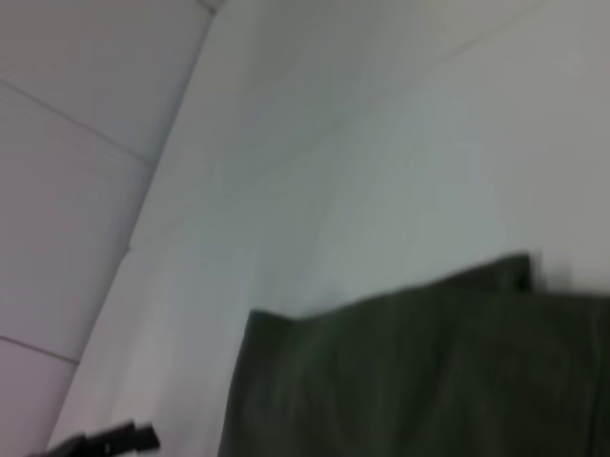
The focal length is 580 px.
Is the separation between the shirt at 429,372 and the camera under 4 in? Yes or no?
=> No
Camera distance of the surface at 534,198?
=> 33.3 cm
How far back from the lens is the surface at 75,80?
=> 102.5 cm
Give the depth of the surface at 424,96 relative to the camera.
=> 47.2 cm
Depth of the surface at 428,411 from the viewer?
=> 27.0 cm
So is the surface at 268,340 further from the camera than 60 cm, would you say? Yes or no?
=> No
